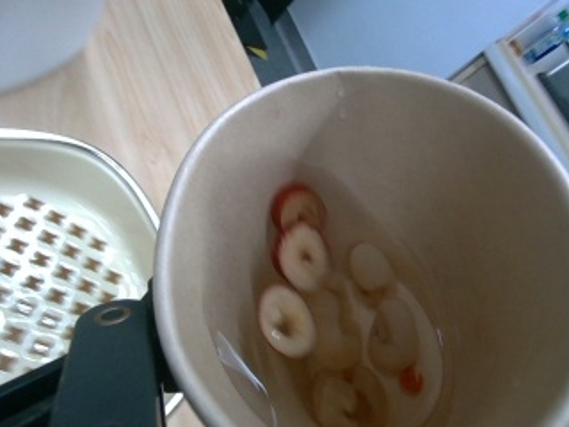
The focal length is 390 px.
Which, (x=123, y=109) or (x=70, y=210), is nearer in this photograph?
(x=70, y=210)

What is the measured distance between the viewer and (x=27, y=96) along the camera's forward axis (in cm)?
32.8

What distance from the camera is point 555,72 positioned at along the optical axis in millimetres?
1447

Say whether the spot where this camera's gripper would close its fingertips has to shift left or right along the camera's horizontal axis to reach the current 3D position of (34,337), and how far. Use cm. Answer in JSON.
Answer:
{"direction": "left", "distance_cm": 12.4}

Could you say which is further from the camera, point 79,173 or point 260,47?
point 260,47

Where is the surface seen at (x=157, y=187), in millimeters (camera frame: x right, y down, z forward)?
(-114, -23, 361)

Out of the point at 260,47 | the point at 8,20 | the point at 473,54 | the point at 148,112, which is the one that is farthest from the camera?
the point at 260,47

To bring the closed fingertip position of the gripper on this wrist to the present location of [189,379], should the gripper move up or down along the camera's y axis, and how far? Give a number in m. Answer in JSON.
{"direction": "down", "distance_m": 0.019}

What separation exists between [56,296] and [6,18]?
17.9 cm

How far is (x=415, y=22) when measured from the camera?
1.361m

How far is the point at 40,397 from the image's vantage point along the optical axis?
7.0 centimetres

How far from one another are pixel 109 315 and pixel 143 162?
0.314 m

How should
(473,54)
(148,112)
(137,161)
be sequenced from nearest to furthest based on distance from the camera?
(137,161), (148,112), (473,54)

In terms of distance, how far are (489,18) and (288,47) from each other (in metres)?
0.899

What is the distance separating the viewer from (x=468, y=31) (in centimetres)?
123.7

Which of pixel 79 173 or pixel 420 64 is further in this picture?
pixel 420 64

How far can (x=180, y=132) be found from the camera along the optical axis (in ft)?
1.332

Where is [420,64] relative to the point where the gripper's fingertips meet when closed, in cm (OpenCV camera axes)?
(48.2, -55.2, 126.5)

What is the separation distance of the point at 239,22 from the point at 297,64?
0.314 metres

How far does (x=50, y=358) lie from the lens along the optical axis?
0.171 metres

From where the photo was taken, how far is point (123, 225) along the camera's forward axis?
20.5 centimetres

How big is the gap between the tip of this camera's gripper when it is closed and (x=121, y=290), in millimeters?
137

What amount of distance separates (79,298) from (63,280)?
0.43 inches

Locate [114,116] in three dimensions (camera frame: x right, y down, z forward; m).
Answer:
(-0.155, -0.089, 0.368)

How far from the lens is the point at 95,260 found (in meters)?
0.200

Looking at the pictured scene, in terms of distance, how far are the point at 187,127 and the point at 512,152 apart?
37.6 centimetres

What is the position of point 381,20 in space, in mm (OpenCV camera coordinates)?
(375, -744, 1455)
